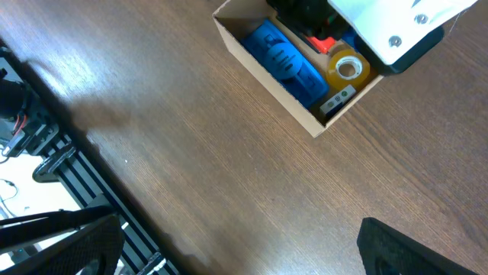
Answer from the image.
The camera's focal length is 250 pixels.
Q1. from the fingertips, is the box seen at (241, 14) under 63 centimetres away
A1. yep

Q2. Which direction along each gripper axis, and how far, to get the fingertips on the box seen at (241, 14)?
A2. 0.3 centimetres to the left, then 8.2 centimetres up, then 30.2 centimetres forward

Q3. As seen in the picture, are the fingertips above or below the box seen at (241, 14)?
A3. below

